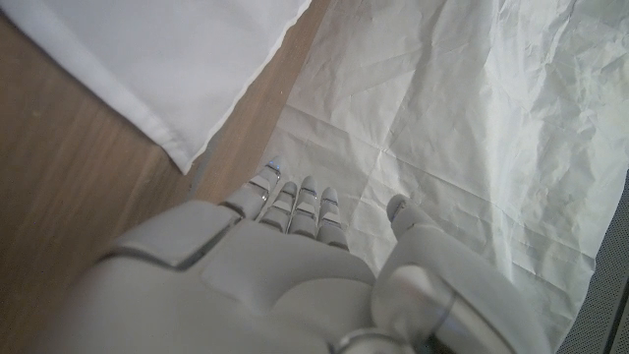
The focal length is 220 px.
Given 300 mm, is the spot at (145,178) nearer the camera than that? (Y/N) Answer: Y
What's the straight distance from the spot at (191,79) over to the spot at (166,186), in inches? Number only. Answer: 3.5
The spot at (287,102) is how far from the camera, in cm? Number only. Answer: 50.6
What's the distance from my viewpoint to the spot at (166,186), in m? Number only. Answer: 0.193
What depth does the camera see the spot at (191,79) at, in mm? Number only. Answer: 163
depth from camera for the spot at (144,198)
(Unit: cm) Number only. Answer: 17.2
